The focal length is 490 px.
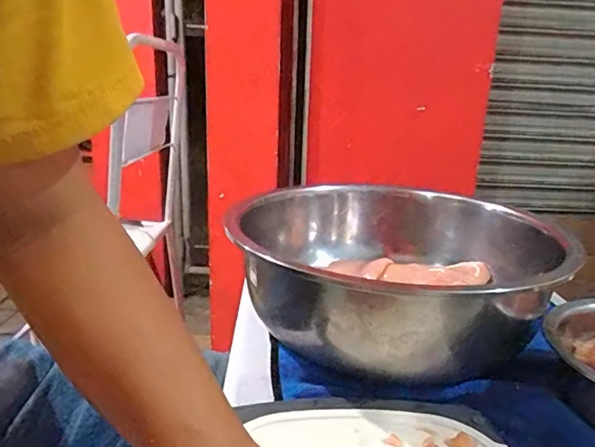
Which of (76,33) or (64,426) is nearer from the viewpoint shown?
(76,33)

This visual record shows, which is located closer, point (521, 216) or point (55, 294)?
point (55, 294)

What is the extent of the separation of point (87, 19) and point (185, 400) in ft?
0.679

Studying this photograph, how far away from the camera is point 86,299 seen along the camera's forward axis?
0.290 metres

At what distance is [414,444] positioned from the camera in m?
0.366

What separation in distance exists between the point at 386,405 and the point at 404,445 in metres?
0.050

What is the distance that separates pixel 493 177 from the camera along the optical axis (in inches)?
51.65

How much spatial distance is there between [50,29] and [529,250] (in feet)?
1.778

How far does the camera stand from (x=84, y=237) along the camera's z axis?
0.296m

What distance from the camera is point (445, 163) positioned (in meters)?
1.262

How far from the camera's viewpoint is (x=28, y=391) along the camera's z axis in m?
0.398

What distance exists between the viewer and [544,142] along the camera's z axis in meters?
1.229

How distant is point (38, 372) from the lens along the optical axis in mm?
409

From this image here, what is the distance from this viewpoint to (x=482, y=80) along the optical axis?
108.7 centimetres

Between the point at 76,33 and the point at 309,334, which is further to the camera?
the point at 309,334

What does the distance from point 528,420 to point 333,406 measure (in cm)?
16.3

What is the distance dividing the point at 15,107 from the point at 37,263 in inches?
3.73

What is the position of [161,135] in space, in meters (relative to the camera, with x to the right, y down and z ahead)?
(-0.277, -0.180, 1.016)

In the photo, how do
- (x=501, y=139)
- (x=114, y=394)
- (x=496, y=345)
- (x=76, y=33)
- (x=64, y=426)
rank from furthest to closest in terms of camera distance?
(x=501, y=139)
(x=496, y=345)
(x=64, y=426)
(x=114, y=394)
(x=76, y=33)

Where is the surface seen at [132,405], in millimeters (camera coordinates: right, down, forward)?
(-92, 102, 274)

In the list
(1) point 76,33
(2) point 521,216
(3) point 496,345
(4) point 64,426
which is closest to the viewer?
(1) point 76,33

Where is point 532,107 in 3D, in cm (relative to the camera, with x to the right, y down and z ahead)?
(59.2, -28.8, 120.5)

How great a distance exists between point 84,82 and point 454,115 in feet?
3.492
